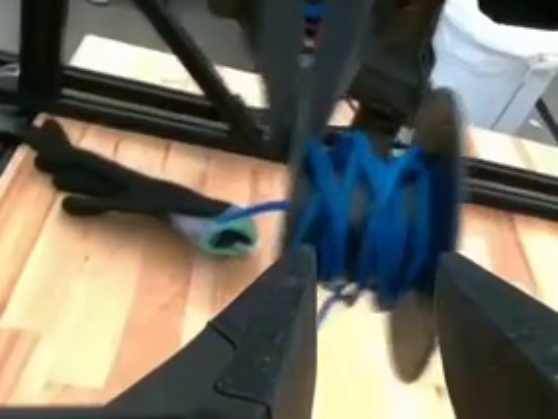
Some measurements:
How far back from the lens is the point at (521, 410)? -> 72 mm
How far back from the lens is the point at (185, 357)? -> 69 mm
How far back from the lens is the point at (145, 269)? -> 551 mm
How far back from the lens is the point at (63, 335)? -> 485 mm
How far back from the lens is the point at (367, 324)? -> 564 mm
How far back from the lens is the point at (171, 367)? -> 67 mm
